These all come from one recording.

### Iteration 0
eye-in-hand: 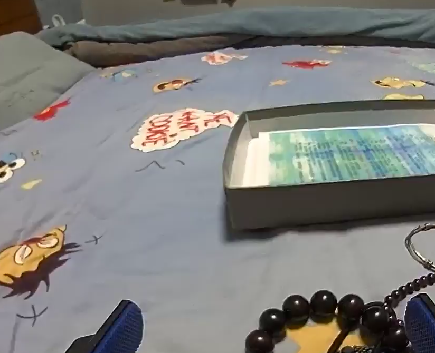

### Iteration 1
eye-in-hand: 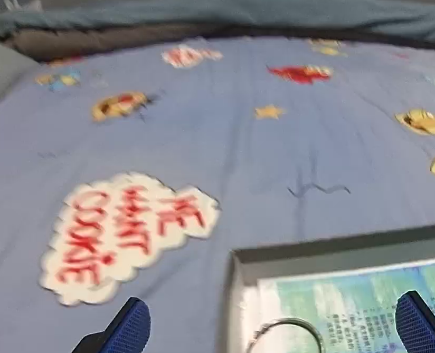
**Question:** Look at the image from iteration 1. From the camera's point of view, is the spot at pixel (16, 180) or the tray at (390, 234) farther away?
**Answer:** the spot at pixel (16, 180)

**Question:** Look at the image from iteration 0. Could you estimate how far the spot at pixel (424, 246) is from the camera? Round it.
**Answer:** approximately 0.18 meters


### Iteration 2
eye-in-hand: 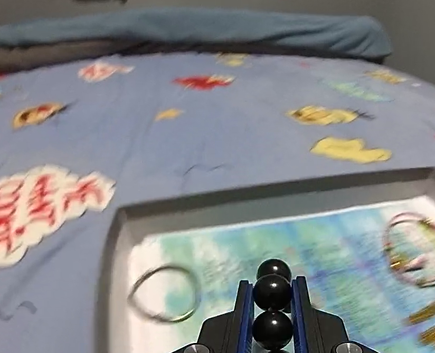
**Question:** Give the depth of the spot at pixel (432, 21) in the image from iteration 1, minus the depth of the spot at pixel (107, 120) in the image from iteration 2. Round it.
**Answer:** 0.37 meters

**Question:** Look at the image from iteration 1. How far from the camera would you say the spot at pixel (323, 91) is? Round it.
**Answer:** approximately 0.52 meters


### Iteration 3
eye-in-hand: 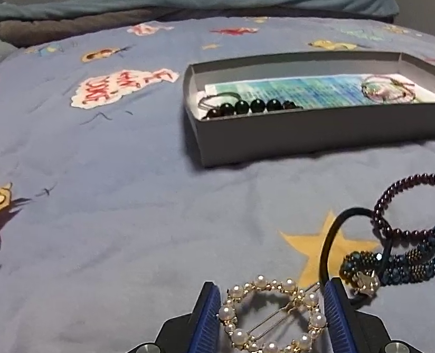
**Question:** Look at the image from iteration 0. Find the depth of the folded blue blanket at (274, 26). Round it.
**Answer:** approximately 1.13 meters

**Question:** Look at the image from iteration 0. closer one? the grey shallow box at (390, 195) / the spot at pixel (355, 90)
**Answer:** the grey shallow box at (390, 195)

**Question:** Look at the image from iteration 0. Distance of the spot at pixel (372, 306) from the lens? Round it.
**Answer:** approximately 0.15 meters

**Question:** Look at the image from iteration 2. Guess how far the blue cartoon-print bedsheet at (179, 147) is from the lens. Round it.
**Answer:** approximately 0.39 meters

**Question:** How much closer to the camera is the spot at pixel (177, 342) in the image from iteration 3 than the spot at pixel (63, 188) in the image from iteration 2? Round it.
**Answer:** 0.22 meters

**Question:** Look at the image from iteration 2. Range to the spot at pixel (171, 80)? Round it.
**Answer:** approximately 0.69 meters

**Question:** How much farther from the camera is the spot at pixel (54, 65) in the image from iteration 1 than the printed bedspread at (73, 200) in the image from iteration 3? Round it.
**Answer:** 0.63 meters

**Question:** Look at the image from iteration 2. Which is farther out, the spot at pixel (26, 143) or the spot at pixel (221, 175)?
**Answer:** the spot at pixel (26, 143)

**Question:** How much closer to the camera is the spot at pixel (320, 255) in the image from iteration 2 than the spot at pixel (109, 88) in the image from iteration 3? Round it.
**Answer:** 0.19 meters

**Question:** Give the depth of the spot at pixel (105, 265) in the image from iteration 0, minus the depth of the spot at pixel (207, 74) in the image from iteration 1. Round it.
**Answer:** -0.39 meters

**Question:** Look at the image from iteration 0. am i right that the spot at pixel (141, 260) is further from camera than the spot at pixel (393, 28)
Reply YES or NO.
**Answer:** NO

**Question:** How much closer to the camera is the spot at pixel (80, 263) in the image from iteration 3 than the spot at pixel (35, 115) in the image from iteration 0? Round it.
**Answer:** 0.52 meters

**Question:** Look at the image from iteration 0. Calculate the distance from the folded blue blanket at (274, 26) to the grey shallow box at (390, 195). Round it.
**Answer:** approximately 1.10 meters

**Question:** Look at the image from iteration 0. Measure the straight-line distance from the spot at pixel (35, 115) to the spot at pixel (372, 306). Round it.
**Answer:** approximately 0.76 meters

